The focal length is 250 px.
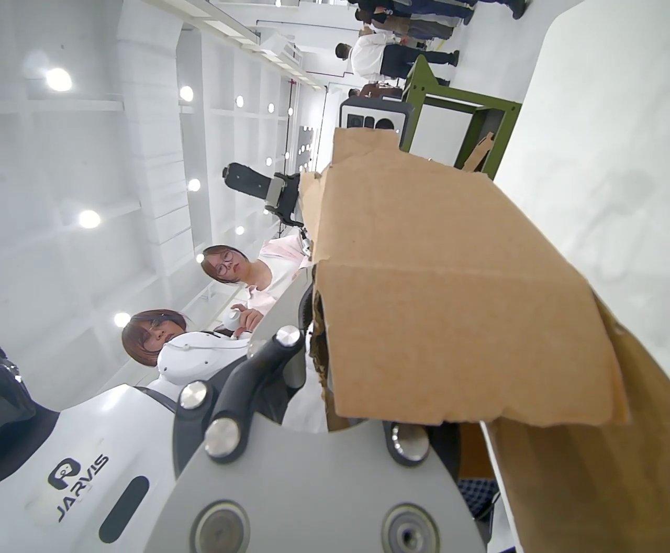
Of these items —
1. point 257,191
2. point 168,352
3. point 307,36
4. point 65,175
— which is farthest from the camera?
point 307,36

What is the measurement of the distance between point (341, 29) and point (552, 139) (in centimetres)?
611.4

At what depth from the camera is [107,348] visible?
143.65 inches

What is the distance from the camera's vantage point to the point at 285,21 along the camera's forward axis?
4689 millimetres

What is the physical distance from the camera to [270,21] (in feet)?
15.564

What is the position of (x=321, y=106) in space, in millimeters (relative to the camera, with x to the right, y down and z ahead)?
(-131, -4260, 6528)

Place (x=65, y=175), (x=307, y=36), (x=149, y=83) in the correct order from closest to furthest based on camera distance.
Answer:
(x=65, y=175), (x=149, y=83), (x=307, y=36)

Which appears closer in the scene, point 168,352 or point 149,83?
point 168,352

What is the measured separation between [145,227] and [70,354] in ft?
6.815

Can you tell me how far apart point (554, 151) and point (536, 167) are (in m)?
0.037

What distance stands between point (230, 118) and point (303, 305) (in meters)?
6.028

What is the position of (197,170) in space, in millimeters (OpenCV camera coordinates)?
(-2364, -1764, 4550)

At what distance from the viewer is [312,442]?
0.057 m

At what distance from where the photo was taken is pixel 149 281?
13.333ft

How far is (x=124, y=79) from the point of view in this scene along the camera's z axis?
3.163 metres

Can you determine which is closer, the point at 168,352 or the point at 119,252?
the point at 168,352

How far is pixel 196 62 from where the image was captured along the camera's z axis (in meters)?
3.992

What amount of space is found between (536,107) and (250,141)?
6299 millimetres

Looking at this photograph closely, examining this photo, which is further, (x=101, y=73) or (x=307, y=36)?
(x=307, y=36)

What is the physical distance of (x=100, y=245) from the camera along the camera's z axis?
3415 millimetres

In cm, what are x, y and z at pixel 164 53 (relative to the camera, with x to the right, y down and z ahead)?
(-239.7, -316.4, 348.0)

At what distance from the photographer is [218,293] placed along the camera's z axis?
563.9 cm

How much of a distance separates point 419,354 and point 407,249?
1.20 inches
